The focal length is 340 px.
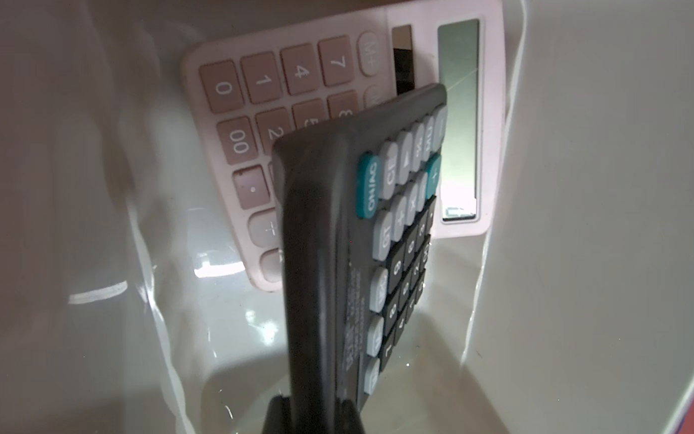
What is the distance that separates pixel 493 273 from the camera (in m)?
0.218

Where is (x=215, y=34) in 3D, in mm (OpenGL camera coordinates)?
(-58, 74, -148)

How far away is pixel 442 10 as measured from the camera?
0.154 m

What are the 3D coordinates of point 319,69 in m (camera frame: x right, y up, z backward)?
(-0.012, 0.058, -0.142)

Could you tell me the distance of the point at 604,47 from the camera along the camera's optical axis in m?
0.144

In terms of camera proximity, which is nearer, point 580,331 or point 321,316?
point 321,316

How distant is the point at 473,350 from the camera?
0.795ft

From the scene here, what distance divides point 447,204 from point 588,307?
0.081 m

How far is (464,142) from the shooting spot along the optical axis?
18.0cm

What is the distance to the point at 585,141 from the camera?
0.157m

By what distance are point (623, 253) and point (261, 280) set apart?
15.8 cm

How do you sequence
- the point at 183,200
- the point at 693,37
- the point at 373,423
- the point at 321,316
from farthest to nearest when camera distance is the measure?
the point at 373,423 > the point at 183,200 > the point at 693,37 > the point at 321,316

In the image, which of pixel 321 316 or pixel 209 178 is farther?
pixel 209 178

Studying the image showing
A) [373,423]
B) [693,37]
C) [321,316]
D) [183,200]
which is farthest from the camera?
[373,423]

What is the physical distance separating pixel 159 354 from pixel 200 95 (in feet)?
0.452

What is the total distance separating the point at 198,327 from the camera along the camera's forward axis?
188 millimetres

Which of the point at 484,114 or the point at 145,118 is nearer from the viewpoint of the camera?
the point at 145,118

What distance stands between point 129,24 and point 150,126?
3.7 centimetres

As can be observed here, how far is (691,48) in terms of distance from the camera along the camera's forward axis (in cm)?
12.1

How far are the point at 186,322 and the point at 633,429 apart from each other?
22.4 centimetres

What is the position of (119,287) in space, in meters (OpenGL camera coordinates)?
(-0.114, -0.033, -0.164)

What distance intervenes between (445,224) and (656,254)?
8.9 centimetres

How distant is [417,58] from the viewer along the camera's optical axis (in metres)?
0.158
